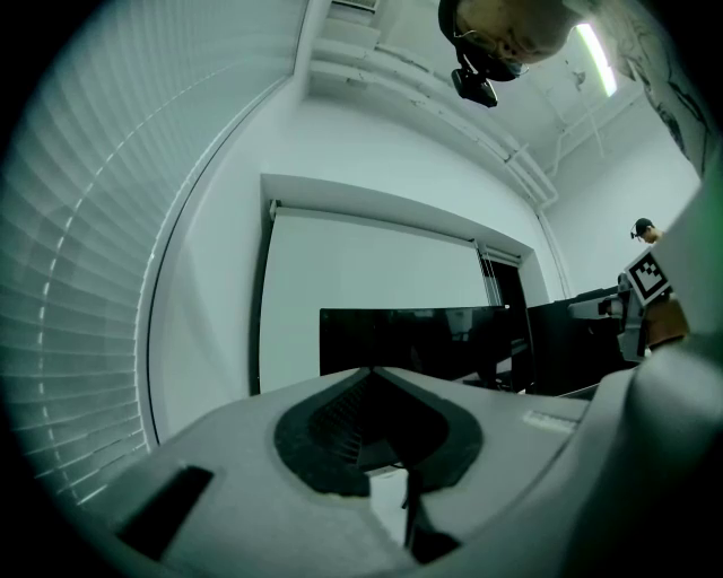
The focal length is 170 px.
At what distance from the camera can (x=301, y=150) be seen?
646 mm

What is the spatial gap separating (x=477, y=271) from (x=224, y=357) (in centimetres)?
133.7

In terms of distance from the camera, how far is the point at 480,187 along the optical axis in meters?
1.148

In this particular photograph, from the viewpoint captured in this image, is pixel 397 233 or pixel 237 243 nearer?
pixel 237 243

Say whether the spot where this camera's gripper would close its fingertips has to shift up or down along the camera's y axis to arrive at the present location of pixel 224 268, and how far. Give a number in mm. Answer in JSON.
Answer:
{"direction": "up", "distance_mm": 104}

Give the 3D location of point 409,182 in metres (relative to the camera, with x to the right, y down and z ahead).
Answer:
(0.239, -0.555, 0.803)

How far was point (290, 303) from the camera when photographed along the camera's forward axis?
609 millimetres

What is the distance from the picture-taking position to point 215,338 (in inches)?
13.05

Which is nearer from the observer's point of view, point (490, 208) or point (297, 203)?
point (297, 203)

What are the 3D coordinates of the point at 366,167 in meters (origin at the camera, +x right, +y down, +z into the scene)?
(0.012, -0.586, 0.736)

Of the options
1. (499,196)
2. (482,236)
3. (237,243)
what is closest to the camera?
(237,243)

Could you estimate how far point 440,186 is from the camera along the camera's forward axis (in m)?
0.897

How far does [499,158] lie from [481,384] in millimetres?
2156

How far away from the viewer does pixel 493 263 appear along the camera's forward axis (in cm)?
130.7

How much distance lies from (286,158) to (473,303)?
4.076ft

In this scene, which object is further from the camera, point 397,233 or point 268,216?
point 397,233

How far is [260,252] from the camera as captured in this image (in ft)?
2.264

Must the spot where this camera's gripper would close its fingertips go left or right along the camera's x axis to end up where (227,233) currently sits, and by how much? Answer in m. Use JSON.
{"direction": "left", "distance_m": 0.383}

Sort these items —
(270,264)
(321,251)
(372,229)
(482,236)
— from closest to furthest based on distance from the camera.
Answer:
(270,264) → (321,251) → (372,229) → (482,236)

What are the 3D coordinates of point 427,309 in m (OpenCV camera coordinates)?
(0.146, 0.053, 0.379)

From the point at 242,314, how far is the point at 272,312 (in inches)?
4.26

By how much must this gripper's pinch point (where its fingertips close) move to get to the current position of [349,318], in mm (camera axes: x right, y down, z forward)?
(-36, 7, 209)

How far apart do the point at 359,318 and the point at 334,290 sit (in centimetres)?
37.0

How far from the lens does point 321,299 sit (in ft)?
2.130

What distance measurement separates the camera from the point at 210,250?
311mm

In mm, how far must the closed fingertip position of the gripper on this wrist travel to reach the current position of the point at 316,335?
545

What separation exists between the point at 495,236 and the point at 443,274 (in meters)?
0.628
